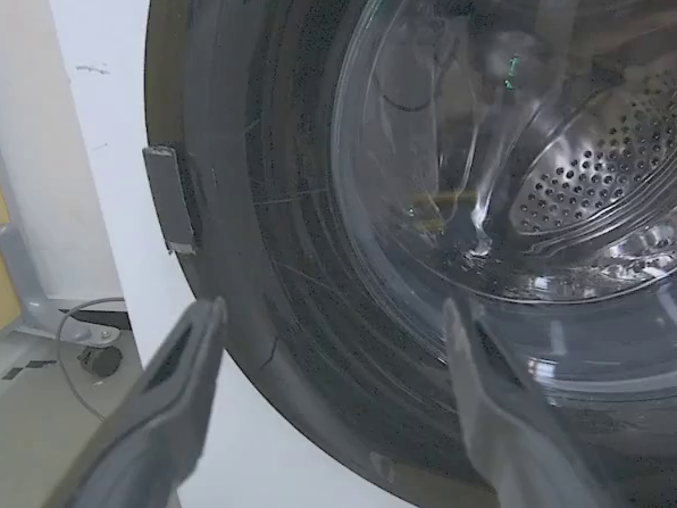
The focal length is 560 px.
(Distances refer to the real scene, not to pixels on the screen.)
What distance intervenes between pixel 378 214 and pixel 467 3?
0.430 feet

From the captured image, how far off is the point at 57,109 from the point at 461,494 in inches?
34.49

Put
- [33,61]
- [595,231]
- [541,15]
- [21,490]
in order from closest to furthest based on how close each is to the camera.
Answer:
[541,15] → [595,231] → [21,490] → [33,61]

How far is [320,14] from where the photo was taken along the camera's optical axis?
11.63 inches

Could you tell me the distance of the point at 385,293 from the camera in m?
0.372

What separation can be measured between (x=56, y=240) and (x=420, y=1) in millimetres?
936

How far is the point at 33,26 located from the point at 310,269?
2.574 ft

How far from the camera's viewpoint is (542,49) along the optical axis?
0.320 metres

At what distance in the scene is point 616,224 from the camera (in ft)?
1.185

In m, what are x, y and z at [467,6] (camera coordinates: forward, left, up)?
(0.309, -0.070, 0.136)

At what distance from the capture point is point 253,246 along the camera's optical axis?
12.96 inches

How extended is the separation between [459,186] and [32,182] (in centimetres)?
89.0

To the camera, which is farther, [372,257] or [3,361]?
[3,361]

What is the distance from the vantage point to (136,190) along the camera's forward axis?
1.131ft

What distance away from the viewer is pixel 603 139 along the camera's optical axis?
341 millimetres

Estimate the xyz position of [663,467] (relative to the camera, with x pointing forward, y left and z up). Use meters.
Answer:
(0.339, -0.206, -0.136)

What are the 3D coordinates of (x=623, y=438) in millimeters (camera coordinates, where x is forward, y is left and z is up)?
(350, -184, -120)

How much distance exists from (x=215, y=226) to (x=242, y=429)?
0.597 feet

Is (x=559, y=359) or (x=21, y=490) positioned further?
(x=21, y=490)

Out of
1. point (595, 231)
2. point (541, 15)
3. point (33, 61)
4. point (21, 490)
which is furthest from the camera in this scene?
point (33, 61)

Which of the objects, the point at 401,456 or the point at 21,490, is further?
the point at 21,490

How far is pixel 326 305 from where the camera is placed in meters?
0.351

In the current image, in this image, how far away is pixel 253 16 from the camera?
282 mm
